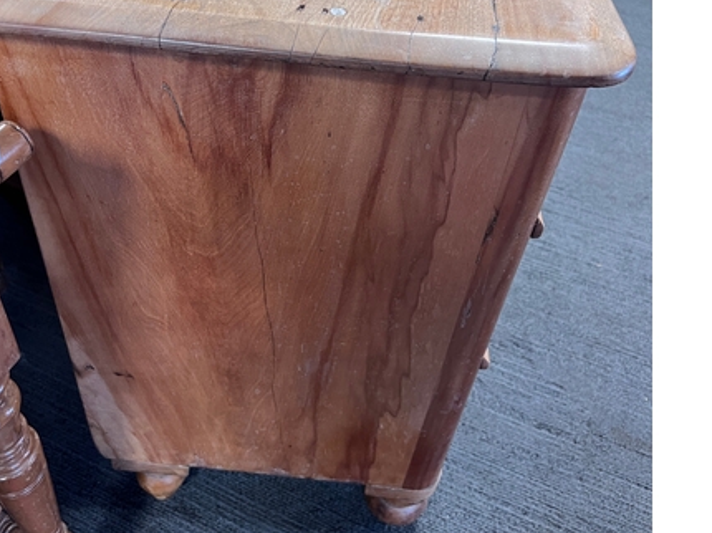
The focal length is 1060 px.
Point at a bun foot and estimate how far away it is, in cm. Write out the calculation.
Pixel: (396, 510)
Opposite edges: (368, 507), (423, 512)
Size in the image = sqrt((423 - 368)^2 + (512 - 507)^2) = 55 px
True size ≈ 7.5 cm
Depth = focal length * true size / size in the image = 1060 * 7.5 / 55 = 144.5 cm
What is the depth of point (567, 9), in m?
0.99
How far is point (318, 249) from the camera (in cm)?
113.0
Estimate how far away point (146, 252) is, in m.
1.15
